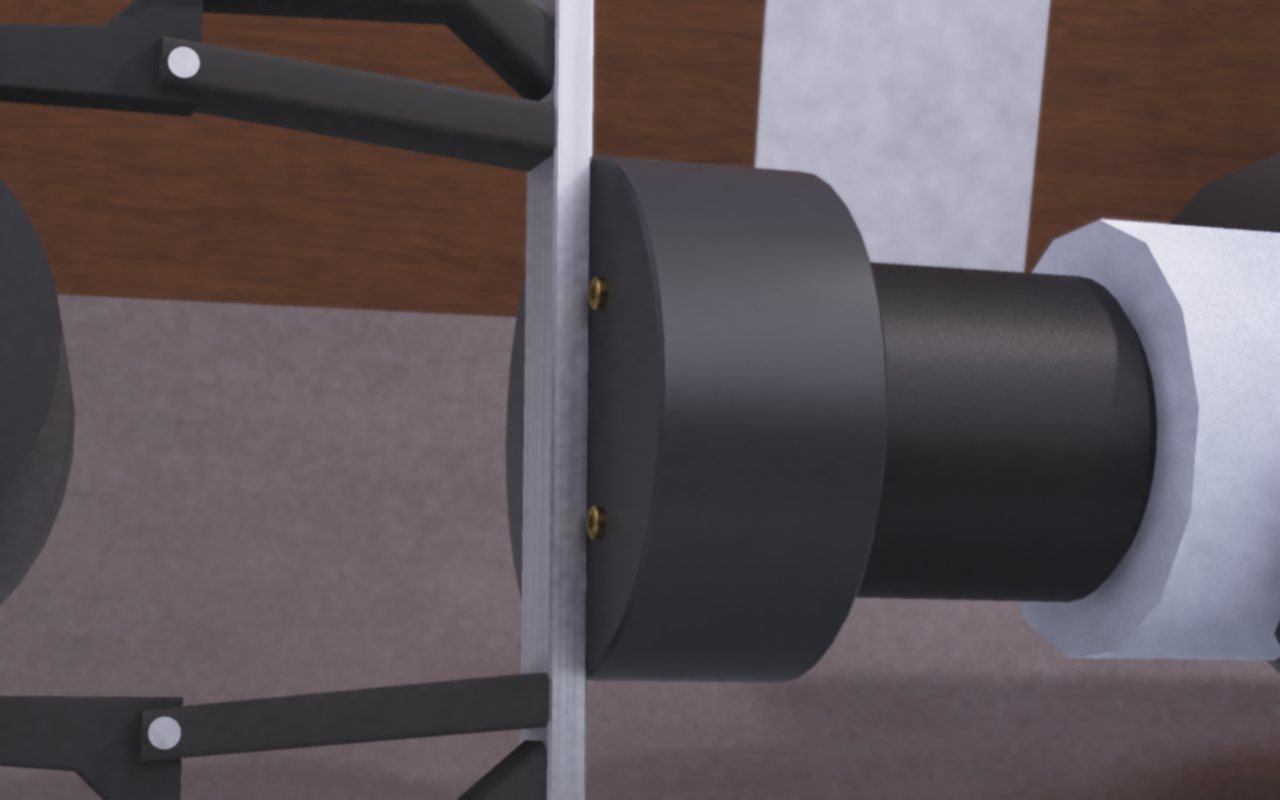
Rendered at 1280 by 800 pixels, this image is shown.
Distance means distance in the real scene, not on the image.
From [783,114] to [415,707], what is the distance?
3.158 meters

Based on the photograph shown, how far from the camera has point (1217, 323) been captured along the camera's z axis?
388 millimetres

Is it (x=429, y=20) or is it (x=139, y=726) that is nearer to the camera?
(x=139, y=726)

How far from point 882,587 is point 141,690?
156 mm

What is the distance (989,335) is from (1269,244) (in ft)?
0.189

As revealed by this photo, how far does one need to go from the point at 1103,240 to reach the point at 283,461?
0.264 m

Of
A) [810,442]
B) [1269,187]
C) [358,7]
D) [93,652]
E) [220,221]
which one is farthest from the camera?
[220,221]

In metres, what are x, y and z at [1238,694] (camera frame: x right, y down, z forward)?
(0.118, 0.058, 0.502)

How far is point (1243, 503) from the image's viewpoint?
38.5cm

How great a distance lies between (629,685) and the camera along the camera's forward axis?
1.605 feet

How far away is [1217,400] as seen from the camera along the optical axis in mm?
382

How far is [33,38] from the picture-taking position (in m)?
0.362

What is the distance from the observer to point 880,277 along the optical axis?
0.390 meters

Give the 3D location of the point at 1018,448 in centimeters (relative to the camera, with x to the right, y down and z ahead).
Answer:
(5.7, 0.7, 38.1)

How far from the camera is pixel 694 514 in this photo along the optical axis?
1.159 ft

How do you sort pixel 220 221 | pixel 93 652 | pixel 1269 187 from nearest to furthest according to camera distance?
pixel 1269 187
pixel 93 652
pixel 220 221

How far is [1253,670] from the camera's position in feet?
1.689

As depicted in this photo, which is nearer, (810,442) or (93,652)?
(810,442)

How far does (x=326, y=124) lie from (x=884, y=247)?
125.43 inches

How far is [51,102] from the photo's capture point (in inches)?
14.54

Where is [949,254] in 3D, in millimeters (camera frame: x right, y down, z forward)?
(431, -203, 3541)

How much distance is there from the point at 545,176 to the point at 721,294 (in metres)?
0.044
